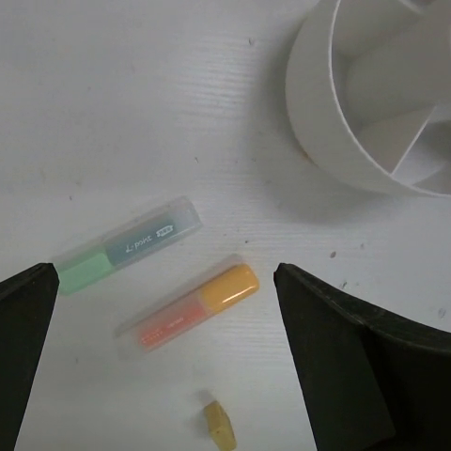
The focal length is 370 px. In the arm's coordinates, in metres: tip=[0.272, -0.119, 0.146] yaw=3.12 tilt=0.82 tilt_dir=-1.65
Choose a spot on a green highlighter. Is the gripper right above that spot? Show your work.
Green highlighter: at (172, 221)
Where the gripper would land: (162, 240)
Offset right in the image ≈ 0.008 m
Offset up in the image ≈ 0.014 m
Image right, in the arm's axes = (cos(yaw), sin(yaw)) = (cos(3.12), sin(3.12)) = (-1.000, 0.022)
Image up, in the arm's axes = (-sin(yaw), cos(yaw)) = (-0.022, -1.000)
Move = offset right × image right + offset up × image up = 0.008 × (-1.000, 0.022) + 0.014 × (-0.022, -1.000) = (-0.008, -0.014) m
New position = tip + move = (0.272, -0.119) + (-0.008, -0.014) = (0.264, -0.133) m
Length of the move = √((-0.008)² + (-0.014)²) = 0.016 m
Lined up (within 0.02 m)? 0.016 < 0.02, so yes
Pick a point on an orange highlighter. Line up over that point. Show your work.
Orange highlighter: at (235, 284)
Where the gripper would land: (162, 240)
Offset right in the image ≈ 0.054 m
Offset up in the image ≈ -0.032 m
Image right, in the arm's axes = (cos(yaw), sin(yaw)) = (cos(3.12), sin(3.12)) = (-1.000, 0.022)
Image up, in the arm's axes = (-sin(yaw), cos(yaw)) = (-0.022, -1.000)
Move = offset right × image right + offset up × image up = 0.054 × (-1.000, 0.022) + (-0.032) × (-0.022, -1.000) = (-0.053, 0.033) m
New position = tip + move = (0.272, -0.119) + (-0.053, 0.033) = (0.219, -0.086) m
Length of the move = √((-0.053)² + 0.033²) = 0.062 m
Lined up before moving (within 0.02 m)? 0.062 ≥ 0.02, so no
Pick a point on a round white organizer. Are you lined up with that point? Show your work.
Round white organizer: at (382, 101)
Where the gripper would land: (162, 240)
Offset right in the image ≈ 0.122 m
Offset up in the image ≈ 0.085 m
Image right, in the arm's axes = (cos(yaw), sin(yaw)) = (cos(3.12), sin(3.12)) = (-1.000, 0.022)
Image up, in the arm's axes = (-sin(yaw), cos(yaw)) = (-0.022, -1.000)
Move = offset right × image right + offset up × image up = 0.122 × (-1.000, 0.022) + 0.085 × (-0.022, -1.000) = (-0.124, -0.082) m
New position = tip + move = (0.272, -0.119) + (-0.124, -0.082) = (0.148, -0.201) m
Length of the move = √((-0.124)² + (-0.082)²) = 0.149 m
Lined up (within 0.02 m)? 0.149 ≥ 0.02, so no
